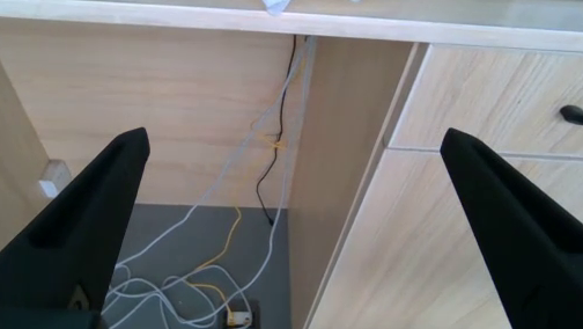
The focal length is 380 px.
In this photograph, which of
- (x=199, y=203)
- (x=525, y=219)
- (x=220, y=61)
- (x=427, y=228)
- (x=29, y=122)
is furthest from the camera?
(x=199, y=203)

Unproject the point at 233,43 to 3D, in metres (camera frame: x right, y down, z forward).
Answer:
(-0.137, -0.284, 0.890)

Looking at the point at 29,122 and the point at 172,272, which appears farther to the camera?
the point at 172,272

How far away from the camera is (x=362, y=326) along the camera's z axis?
2.798 ft

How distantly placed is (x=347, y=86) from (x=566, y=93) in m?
0.28

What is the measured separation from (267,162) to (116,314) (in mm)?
625

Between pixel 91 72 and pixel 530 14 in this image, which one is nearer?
pixel 530 14

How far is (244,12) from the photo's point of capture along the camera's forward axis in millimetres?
311

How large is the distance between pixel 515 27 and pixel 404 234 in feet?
1.09

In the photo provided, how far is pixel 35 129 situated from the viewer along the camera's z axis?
105.9 cm

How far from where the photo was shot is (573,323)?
0.08m

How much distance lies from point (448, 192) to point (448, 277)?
25.6cm

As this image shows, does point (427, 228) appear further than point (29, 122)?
No

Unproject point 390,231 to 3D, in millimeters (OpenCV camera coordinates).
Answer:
(146, 98, 580)

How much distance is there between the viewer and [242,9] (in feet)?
1.02

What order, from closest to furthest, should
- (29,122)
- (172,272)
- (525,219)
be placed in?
(525,219) → (29,122) → (172,272)

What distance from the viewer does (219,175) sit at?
1230mm

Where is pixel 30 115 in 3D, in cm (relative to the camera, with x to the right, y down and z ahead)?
(-72.7, -13.7, 102.4)

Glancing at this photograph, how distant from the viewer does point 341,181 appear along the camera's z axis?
2.011 feet

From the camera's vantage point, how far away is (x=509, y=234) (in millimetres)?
98

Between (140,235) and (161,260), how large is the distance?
0.12 metres

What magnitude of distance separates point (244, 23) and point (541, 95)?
0.31m

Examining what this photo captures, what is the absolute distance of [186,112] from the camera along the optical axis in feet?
3.41
